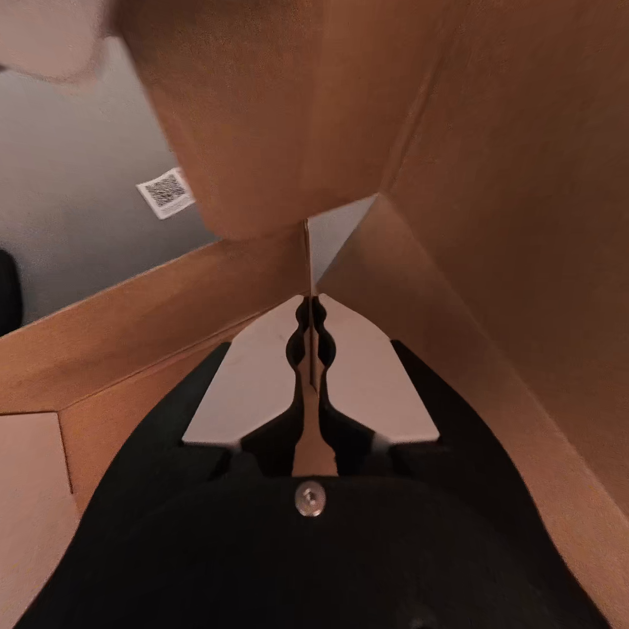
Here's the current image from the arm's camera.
What's the z-distance of the box at (136, 340) from the camera? No need to be exact.
0.18 m
Estimate the depth separation of the spot at pixel (82, 480) relative to the spot at pixel (512, 78). No need to be exact.
0.12 m
Is the separation between the spot at pixel (472, 75) and the camera under 0.04 m? True or false?
false
Depth estimate for the spot at pixel (443, 82), please. No need to be exact.
0.08 m
Is the spot at pixel (311, 470) at a shallower depth than the spot at pixel (224, 394)? True or false?
false
Find the distance between the spot at pixel (18, 243) and the camera. No need to be exact.
0.26 m
How long would a straight line from the spot at pixel (443, 82) to the box at (136, 340) be? No need to be exact.
0.21 m
